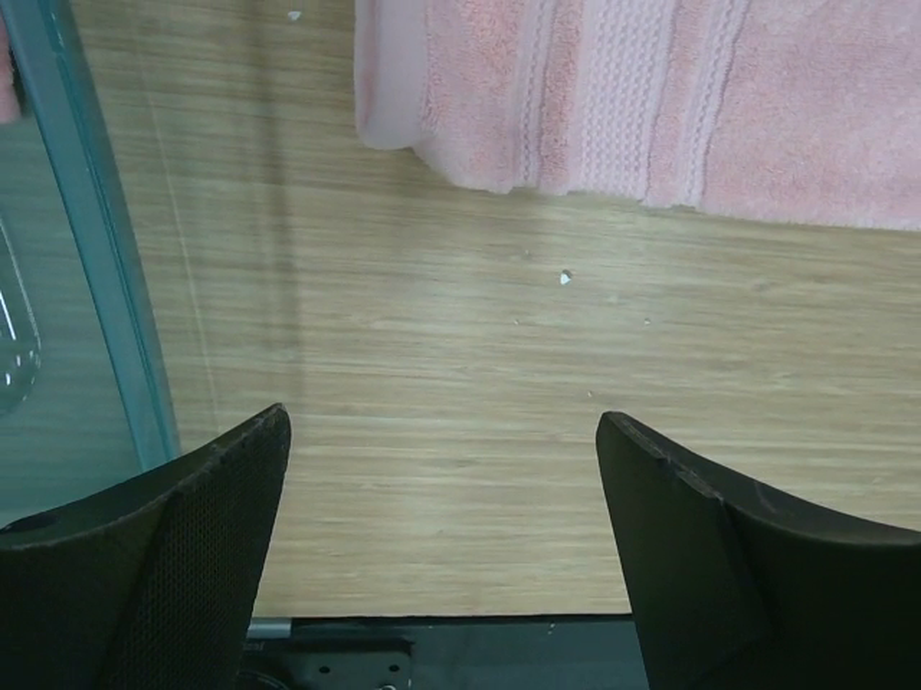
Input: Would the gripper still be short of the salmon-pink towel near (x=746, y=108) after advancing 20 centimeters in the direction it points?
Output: no
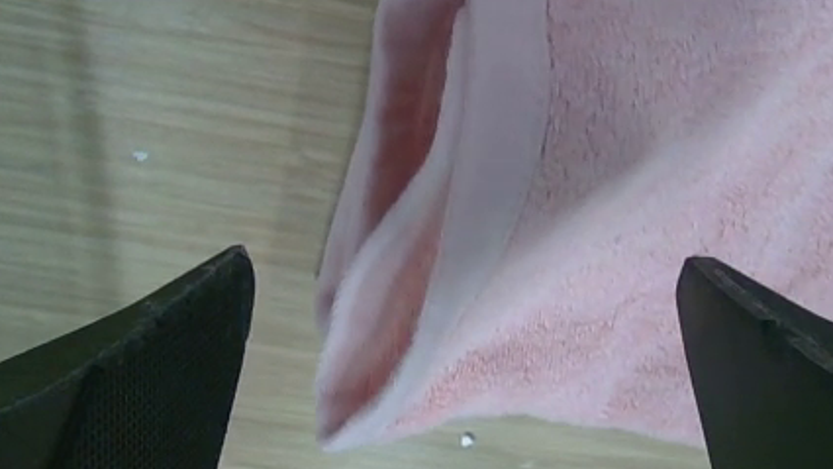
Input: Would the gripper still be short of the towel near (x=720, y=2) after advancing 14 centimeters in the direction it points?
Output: no
